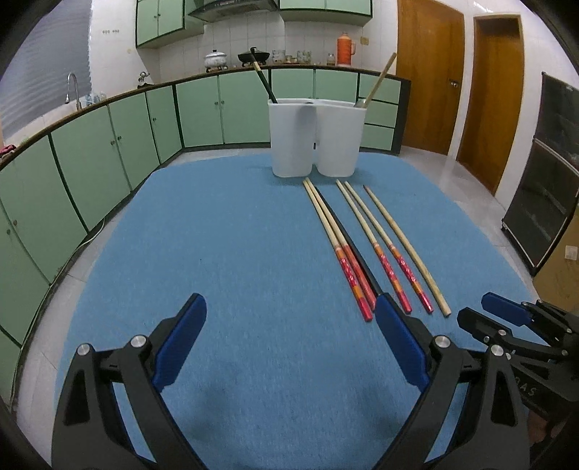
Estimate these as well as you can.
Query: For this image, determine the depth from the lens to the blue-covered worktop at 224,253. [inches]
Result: It's about 9 inches away.
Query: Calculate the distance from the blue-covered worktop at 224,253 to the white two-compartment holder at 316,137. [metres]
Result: Close to 0.22 metres.
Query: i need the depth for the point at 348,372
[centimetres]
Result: Roughly 13 centimetres from the viewpoint.
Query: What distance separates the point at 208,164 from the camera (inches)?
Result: Approximately 16 inches.
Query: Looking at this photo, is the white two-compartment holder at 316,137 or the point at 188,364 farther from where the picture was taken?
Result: The white two-compartment holder at 316,137 is more distant.
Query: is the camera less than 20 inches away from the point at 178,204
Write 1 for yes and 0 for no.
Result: 1
